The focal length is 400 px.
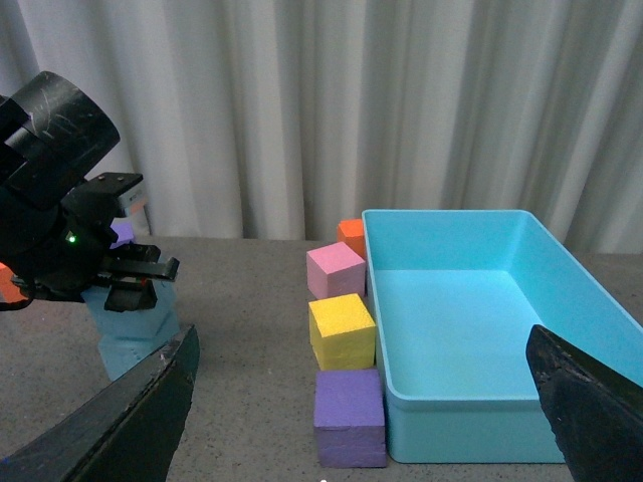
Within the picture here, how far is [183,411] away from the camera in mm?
90

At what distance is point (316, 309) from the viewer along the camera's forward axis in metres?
0.435

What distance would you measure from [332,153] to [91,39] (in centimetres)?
37.9

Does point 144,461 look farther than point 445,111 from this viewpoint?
No

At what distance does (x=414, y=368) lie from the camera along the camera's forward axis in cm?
44.4

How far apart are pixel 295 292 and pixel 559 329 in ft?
1.098

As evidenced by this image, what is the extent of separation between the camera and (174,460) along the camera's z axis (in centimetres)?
35.7

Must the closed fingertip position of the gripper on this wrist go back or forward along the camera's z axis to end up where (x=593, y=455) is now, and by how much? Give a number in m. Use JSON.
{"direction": "back", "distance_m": 0.022}

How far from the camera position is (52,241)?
286 mm

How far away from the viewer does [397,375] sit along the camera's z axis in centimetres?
43.5

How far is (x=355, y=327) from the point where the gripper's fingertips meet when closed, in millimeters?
317

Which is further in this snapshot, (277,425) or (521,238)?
(521,238)

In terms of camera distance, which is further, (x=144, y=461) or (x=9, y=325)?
(x=9, y=325)

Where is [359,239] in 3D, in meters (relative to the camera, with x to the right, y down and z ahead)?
(0.053, -0.009, 0.579)

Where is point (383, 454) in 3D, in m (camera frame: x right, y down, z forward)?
(0.052, 0.177, 0.338)

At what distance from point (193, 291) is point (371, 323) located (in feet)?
0.929

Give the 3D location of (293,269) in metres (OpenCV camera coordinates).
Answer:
(-0.044, 0.037, 0.621)

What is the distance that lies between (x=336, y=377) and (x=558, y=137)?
0.547 m

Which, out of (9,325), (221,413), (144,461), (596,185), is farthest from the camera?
(596,185)

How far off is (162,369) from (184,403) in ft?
0.048

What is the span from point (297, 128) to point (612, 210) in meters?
0.542

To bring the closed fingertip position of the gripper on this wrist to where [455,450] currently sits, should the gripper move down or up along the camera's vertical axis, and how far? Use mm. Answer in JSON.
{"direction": "down", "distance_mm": 150}

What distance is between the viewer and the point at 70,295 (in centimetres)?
34.3

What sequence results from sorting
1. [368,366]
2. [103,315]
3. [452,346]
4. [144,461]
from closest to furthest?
[144,461] < [103,315] < [368,366] < [452,346]

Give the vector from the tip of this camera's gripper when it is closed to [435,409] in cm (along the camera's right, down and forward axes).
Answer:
(7.9, 10.2, 20.3)

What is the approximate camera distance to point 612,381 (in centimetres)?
7.7

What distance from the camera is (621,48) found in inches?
21.01
